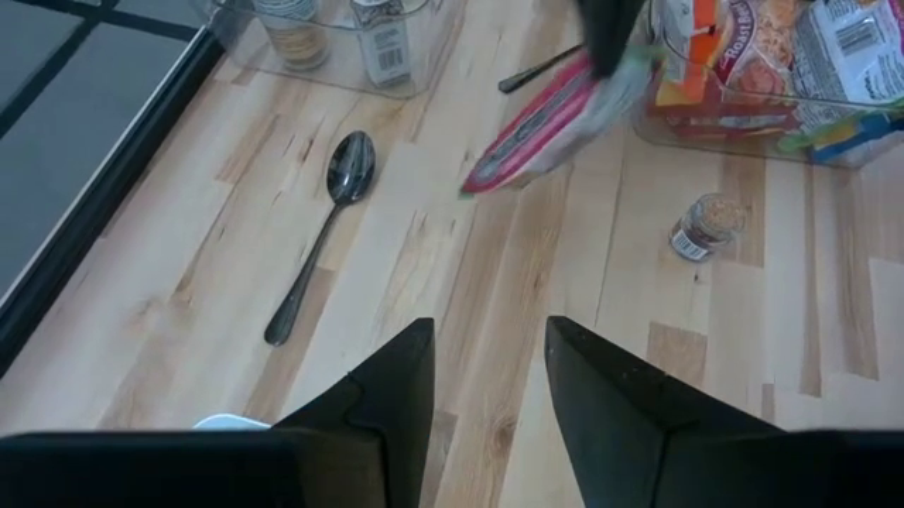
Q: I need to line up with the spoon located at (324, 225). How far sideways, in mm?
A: Left by 130 millimetres
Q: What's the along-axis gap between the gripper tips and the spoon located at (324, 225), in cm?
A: 30.4 centimetres
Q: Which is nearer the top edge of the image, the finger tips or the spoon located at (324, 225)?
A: The spoon located at (324, 225)
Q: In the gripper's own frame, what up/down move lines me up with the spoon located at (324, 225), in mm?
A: Down by 58 millimetres
